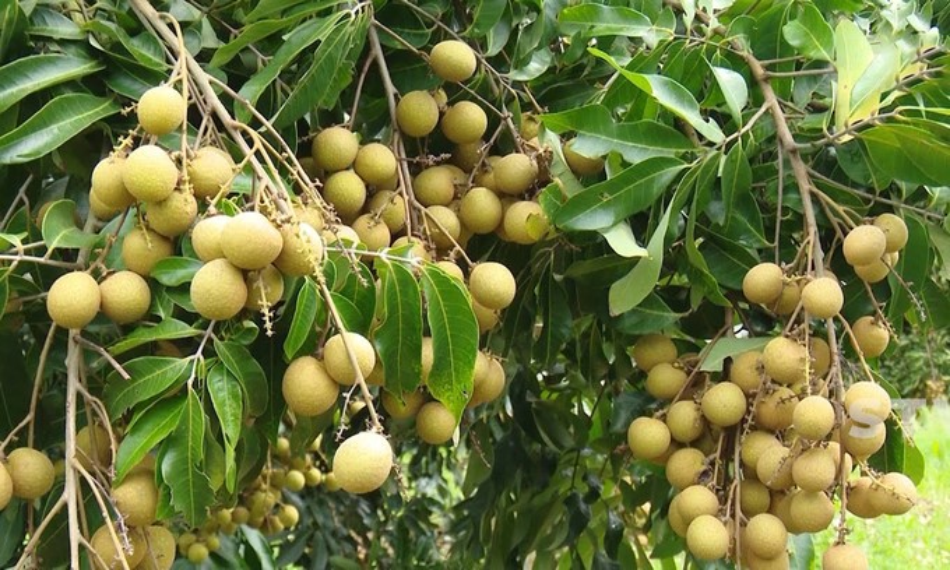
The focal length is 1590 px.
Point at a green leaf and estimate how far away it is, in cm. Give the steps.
Location: (450, 338)
Edge pixels: (440, 268), (457, 418)
Apparent size = √((457 − 440)² + (418 − 268)²) = 151 px
Actual size ≈ 6.8 cm
Depth = focal length × actual size ÷ apparent size = 1590 × 6.8 ÷ 151 = 71.6 cm
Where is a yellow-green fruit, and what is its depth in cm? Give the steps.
Location: (218, 291)
Edge pixels: (218, 260), (218, 319)
Apparent size = 319 − 260 = 59 px
Actual size ≈ 2.4 cm
Depth = focal length × actual size ÷ apparent size = 1590 × 2.4 ÷ 59 = 64.7 cm
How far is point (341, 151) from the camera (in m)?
0.82
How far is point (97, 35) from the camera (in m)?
0.79
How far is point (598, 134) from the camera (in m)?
0.79
